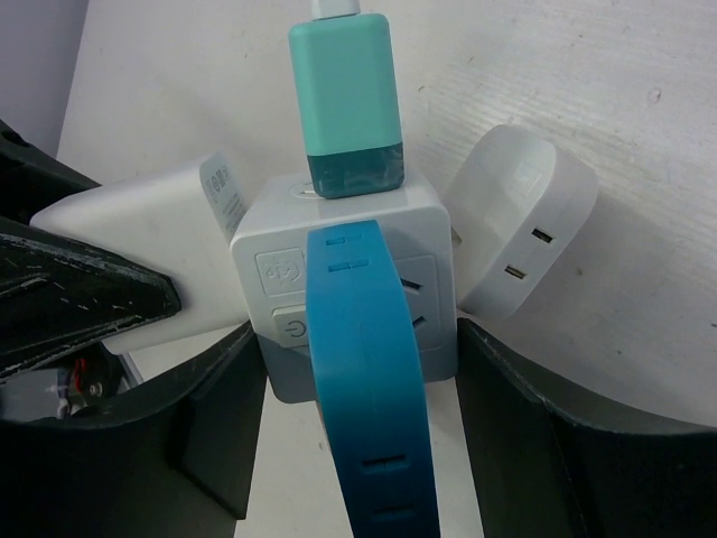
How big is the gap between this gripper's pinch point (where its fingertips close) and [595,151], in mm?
108

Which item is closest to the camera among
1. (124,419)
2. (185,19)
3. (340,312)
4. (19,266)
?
(124,419)

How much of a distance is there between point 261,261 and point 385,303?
0.139ft

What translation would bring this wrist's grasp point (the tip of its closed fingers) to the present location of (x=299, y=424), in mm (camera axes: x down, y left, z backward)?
(70, 39, -110)

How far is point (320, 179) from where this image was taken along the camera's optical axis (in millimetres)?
121

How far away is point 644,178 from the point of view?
0.498 ft

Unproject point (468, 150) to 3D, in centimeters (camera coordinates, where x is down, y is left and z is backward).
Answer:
(-5.6, -4.5, -19.6)

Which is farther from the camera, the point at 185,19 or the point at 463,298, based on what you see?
the point at 185,19

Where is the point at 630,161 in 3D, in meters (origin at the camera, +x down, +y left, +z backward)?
(-0.041, -0.093, -0.155)

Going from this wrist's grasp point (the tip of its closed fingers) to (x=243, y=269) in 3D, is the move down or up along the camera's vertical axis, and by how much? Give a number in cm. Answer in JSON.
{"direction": "up", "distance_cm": 2.0}

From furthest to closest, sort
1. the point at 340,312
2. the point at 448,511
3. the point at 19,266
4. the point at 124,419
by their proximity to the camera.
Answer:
the point at 448,511 → the point at 19,266 → the point at 340,312 → the point at 124,419

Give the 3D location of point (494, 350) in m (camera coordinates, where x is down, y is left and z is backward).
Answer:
(0.019, -0.032, -0.111)

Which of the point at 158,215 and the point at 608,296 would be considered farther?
the point at 608,296

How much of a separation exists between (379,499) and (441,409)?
0.12m

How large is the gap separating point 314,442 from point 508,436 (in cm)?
18.1

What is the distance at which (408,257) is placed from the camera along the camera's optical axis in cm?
11.6

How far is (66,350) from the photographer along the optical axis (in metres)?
0.14

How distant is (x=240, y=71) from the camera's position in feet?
1.03

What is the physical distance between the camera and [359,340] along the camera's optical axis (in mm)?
84

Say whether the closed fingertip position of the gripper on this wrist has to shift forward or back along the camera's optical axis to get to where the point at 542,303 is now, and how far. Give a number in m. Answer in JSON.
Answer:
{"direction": "forward", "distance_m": 0.023}

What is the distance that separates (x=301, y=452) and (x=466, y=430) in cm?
15.5

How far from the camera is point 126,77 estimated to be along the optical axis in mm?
447

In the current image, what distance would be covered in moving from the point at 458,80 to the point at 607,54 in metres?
0.06

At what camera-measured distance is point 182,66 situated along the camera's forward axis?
14.58 inches

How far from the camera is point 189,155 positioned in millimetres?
355

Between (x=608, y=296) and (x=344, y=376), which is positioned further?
(x=608, y=296)
